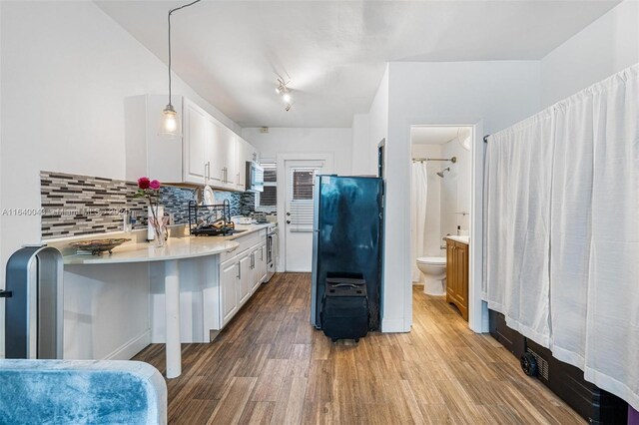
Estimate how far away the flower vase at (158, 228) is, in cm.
239.6
